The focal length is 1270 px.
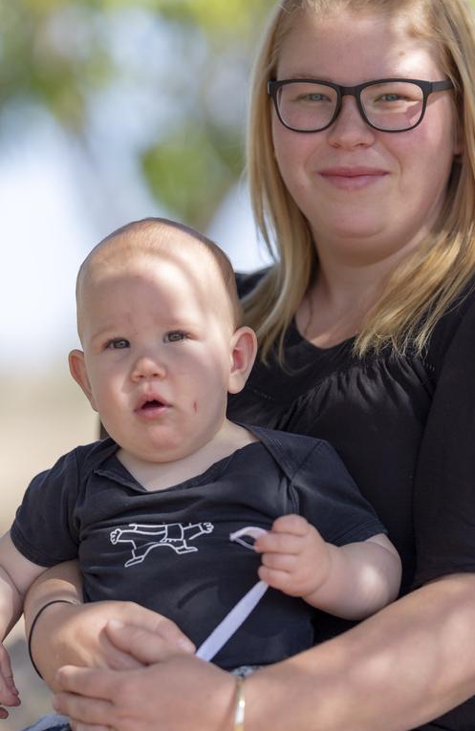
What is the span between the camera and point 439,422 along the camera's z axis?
2341mm

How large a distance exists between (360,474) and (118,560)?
50 centimetres

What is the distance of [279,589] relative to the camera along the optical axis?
7.14ft

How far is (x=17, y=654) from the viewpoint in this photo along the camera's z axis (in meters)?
5.00

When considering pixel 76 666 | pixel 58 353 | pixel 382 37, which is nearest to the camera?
pixel 76 666

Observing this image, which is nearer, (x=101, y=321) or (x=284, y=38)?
(x=101, y=321)

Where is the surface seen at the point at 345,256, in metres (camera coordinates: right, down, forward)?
(0.24, -0.25, 2.87)

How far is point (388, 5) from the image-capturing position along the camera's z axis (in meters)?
2.68

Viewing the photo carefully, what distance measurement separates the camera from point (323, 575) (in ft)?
6.94

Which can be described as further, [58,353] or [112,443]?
[58,353]

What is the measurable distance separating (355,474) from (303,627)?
0.35 metres

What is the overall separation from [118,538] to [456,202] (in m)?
1.04

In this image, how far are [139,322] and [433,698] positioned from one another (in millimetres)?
848

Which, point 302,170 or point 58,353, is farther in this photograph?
point 58,353

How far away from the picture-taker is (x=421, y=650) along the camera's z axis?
2105mm

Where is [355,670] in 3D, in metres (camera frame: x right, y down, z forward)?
(0.19, 0.50, 2.08)

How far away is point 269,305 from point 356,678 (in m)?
1.24

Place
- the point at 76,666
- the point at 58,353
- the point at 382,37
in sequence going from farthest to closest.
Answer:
the point at 58,353 → the point at 382,37 → the point at 76,666

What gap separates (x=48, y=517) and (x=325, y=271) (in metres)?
0.92

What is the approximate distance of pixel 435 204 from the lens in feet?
9.04

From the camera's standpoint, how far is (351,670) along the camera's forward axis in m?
2.08

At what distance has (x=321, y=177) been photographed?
2757 millimetres

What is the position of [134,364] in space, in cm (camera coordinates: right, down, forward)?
(-19, 0, 234)
